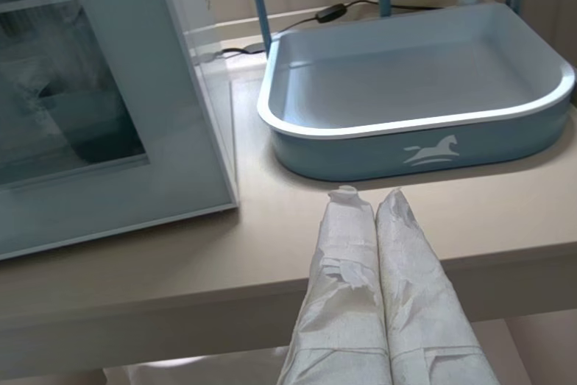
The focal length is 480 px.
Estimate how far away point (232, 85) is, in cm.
71.7
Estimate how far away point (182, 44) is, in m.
0.369
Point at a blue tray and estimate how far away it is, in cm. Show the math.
Location: (418, 139)
Edges: (259, 115), (574, 70)
Span in the image = √((574 − 259)² + (115 − 70)²) = 318 px
Actual span ≈ 33.6 cm
Distance from the camera = focal length × actual span / span in the image = 480 × 33.6 / 318 = 50.7 cm
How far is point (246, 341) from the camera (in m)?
0.462
